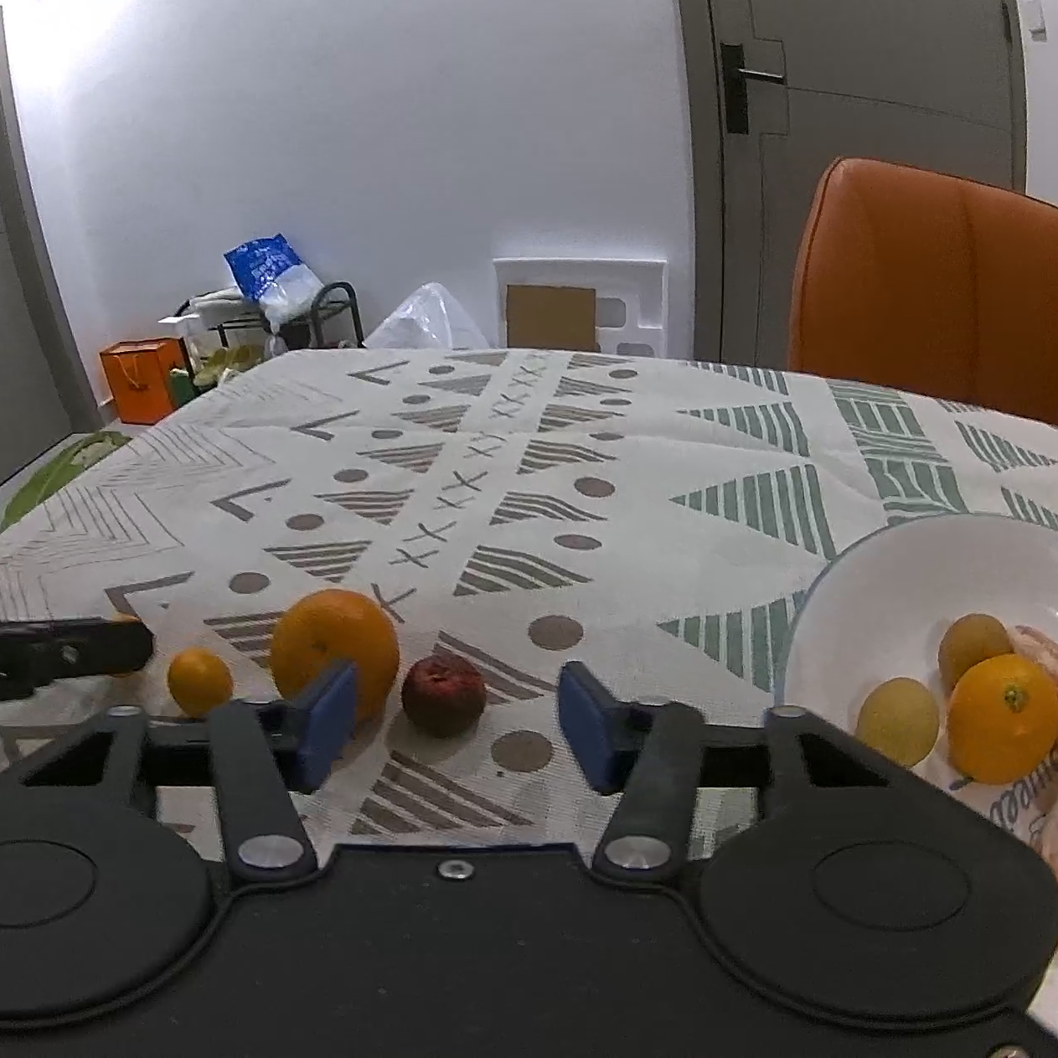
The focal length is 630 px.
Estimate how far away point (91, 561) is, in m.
0.284
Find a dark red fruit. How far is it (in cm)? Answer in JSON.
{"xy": [445, 688], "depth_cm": 18.1}
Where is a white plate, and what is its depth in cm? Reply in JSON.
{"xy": [873, 621], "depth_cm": 16.2}
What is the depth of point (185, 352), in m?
1.980
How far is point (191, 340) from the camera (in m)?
1.902
